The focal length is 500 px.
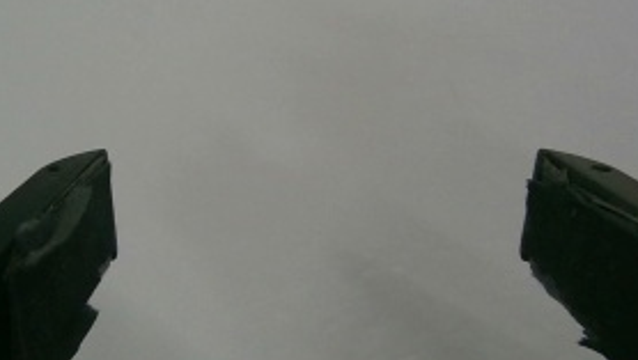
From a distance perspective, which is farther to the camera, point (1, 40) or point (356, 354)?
point (1, 40)

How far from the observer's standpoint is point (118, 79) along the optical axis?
204 mm

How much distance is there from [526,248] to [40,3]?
243 millimetres

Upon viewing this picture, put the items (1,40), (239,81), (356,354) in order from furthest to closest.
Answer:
(1,40) → (239,81) → (356,354)

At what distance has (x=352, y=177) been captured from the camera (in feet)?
0.567

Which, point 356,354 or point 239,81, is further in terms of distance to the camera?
point 239,81

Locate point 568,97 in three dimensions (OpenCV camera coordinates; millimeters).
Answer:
(85, -29, 178)

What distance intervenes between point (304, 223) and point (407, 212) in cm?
3.4

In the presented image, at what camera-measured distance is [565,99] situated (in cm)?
17.8

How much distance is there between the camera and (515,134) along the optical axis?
0.174 metres

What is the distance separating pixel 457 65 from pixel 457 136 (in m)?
0.031

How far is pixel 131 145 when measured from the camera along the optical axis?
189 millimetres

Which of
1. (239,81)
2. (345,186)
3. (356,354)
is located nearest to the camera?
(356,354)

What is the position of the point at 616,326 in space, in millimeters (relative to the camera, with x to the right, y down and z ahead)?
(43, 21, 78)

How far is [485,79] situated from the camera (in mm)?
184

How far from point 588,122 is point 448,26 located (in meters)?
0.061

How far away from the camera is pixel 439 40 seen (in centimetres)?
19.4

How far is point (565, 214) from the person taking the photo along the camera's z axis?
0.084 metres

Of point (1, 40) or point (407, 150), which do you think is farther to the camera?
point (1, 40)

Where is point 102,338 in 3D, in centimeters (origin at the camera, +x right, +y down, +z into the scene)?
(-7.0, 5.1, 15.8)

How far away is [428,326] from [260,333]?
49 mm

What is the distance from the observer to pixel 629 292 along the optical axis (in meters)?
0.074

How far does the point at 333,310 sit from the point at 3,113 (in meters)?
0.163
